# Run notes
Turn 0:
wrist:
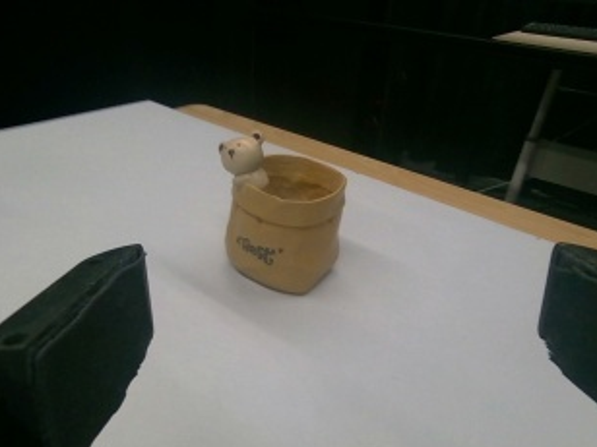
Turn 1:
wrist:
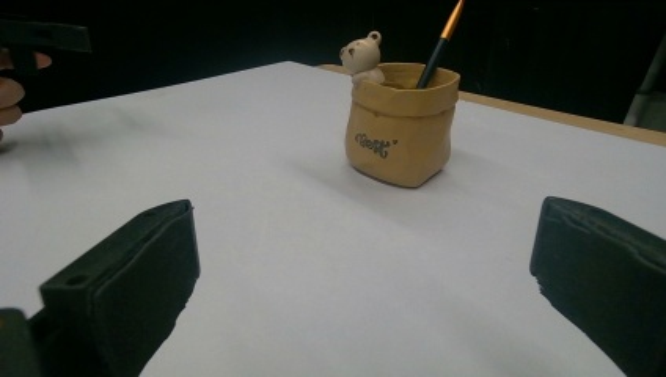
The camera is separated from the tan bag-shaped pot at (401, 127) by 9.3 inches.
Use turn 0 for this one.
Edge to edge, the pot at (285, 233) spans 3.0 inches.
